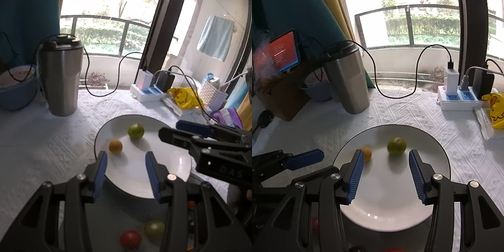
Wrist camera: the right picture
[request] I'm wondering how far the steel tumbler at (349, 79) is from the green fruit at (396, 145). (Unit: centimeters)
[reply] 16.5 centimeters
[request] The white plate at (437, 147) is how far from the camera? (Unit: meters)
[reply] 0.183 meters
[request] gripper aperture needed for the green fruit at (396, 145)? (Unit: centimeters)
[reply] 3.3 centimeters
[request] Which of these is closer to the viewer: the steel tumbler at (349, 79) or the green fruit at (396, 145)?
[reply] The green fruit
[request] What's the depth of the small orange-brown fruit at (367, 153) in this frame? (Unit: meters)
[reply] 0.205 meters
